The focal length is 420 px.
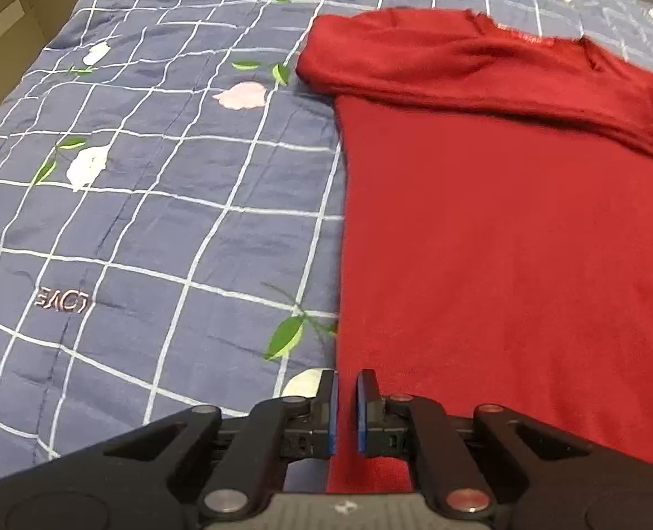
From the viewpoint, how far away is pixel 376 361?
0.219 meters

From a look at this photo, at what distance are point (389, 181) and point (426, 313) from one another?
4.00 inches

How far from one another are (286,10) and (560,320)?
1.484ft

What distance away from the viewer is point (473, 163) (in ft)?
0.961

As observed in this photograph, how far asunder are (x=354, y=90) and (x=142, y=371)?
0.890 ft

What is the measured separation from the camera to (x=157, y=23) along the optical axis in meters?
0.444

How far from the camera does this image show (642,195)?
27.8cm

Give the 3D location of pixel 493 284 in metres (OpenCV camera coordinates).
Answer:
(0.103, 0.011, 0.241)

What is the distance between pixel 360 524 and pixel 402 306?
0.615 ft

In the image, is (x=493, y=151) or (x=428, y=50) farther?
(x=428, y=50)

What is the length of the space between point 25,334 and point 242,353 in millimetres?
174

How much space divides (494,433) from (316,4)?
51.2 cm

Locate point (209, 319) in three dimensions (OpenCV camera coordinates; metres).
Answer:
(-0.071, 0.032, 0.240)

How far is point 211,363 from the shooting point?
0.227 metres

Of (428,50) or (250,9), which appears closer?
(428,50)

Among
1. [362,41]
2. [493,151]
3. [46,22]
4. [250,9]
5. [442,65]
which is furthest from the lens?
[46,22]

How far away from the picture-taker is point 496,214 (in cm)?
26.8

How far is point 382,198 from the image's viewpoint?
27.7 cm

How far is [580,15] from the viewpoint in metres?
0.433

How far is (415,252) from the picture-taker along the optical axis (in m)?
0.254

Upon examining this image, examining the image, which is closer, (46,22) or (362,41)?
(362,41)

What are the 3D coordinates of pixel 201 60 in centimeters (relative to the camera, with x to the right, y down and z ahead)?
(-13.6, -22.0, 39.1)

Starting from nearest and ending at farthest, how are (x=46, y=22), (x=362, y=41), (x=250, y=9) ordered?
1. (x=362, y=41)
2. (x=250, y=9)
3. (x=46, y=22)
